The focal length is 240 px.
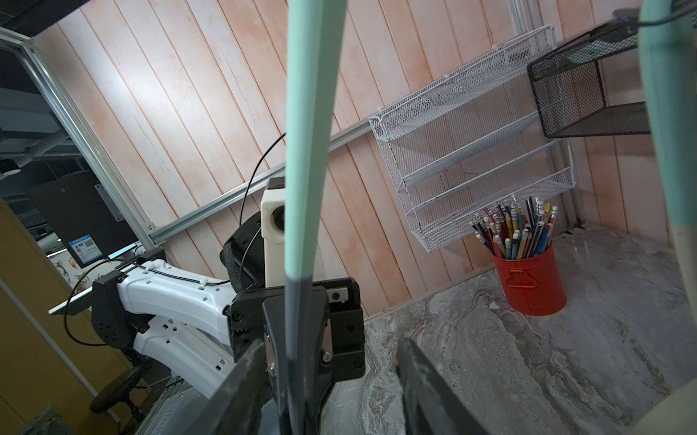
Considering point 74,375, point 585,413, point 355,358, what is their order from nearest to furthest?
point 355,358 < point 585,413 < point 74,375

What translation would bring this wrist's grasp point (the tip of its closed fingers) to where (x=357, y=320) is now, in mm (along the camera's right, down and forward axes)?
(15, 18, 72)

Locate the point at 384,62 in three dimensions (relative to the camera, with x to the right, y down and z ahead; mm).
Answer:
(114, -324, 556)

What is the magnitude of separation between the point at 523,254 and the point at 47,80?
1.026m

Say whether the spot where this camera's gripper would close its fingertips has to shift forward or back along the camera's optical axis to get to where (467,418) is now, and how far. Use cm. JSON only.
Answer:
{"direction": "back", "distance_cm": 3.6}

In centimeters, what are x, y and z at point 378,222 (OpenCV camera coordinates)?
(11.5, 1.8, 63.9)

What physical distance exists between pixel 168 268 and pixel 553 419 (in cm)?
55.9

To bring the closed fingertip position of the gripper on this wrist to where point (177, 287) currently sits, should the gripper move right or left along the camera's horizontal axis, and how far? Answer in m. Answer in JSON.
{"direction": "left", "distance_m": 0.210}

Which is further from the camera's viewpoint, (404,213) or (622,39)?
(404,213)

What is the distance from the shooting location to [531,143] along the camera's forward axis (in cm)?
56.0

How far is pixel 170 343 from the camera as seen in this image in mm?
360

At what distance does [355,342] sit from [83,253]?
84.4cm

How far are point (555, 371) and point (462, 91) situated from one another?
471mm

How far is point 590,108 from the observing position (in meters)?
0.423

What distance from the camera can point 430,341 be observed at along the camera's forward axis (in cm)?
49.7

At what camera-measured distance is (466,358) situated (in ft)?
1.428

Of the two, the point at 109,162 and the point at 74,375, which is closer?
the point at 109,162

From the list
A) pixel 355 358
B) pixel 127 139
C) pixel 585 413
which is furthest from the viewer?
pixel 127 139

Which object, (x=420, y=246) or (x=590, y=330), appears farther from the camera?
(x=420, y=246)

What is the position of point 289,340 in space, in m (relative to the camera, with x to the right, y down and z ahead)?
(-0.018, 0.047, 0.096)

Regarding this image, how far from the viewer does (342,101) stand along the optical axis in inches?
22.69

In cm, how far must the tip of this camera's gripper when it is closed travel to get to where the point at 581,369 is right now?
45.9

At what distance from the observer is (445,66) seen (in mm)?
556

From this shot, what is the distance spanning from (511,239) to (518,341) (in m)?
0.164

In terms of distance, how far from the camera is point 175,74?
56.6 centimetres

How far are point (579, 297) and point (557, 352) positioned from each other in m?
0.124

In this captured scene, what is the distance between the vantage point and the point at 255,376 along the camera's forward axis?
2.84 inches
